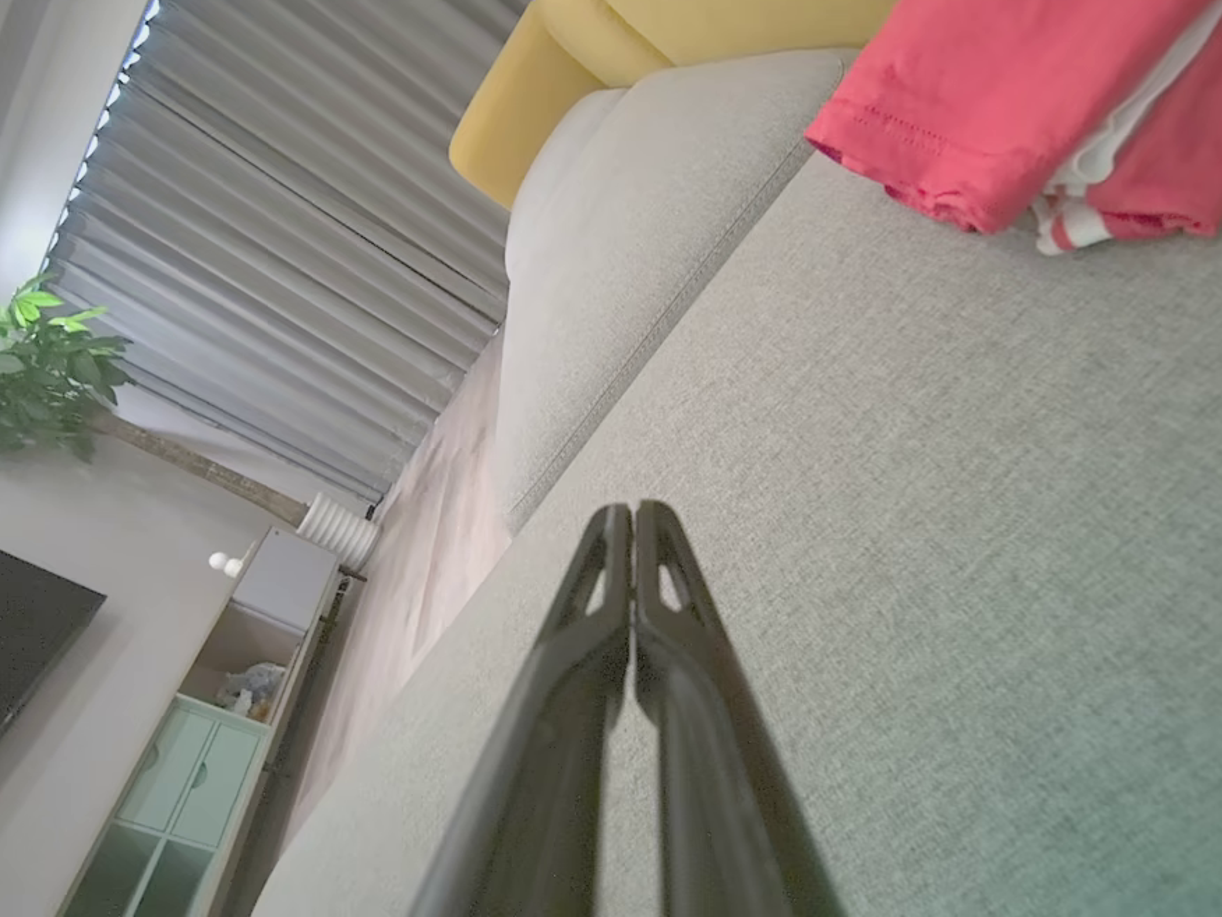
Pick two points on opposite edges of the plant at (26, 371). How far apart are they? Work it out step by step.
True size ≈ 68.7 cm
Edges: (19, 287), (34, 448)
Size in pixels = √((34 − 19)² + (448 − 287)²) = 162 px
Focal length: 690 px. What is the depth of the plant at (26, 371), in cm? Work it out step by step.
Distance = focal length × true size ÷ size in pixels = 690 × 68.7 ÷ 162 = 292.6 cm
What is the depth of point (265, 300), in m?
3.561
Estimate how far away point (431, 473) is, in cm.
314.4
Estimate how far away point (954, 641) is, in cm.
15.8
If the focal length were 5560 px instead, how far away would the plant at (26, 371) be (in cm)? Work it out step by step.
Distance = focal length × true size ÷ size in pixels = 5560 × 68.7 ÷ 162 = 2357.9 cm
